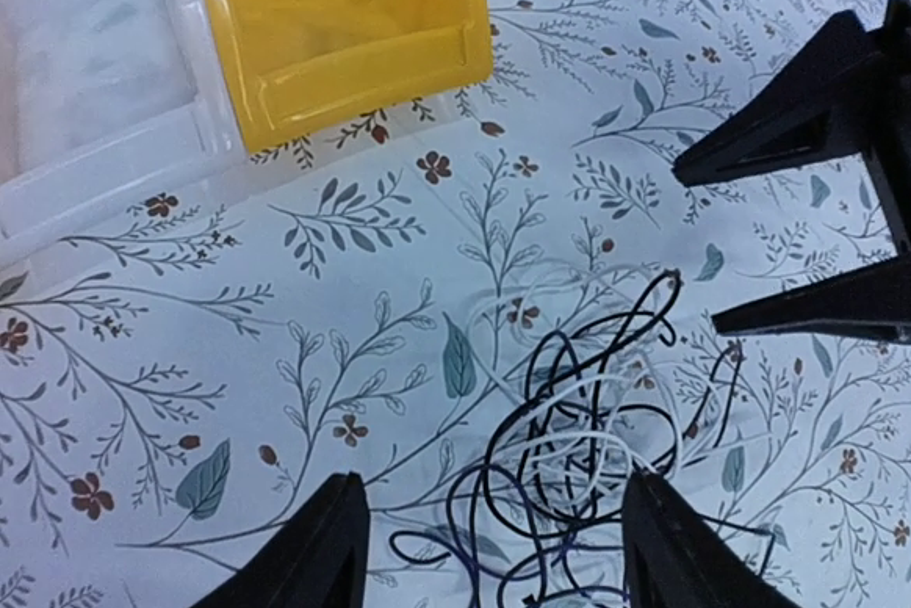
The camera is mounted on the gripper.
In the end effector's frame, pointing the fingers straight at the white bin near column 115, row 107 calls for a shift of 7 in to the left and 2 in up.
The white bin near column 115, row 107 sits 10 in from the gripper's fingertips.
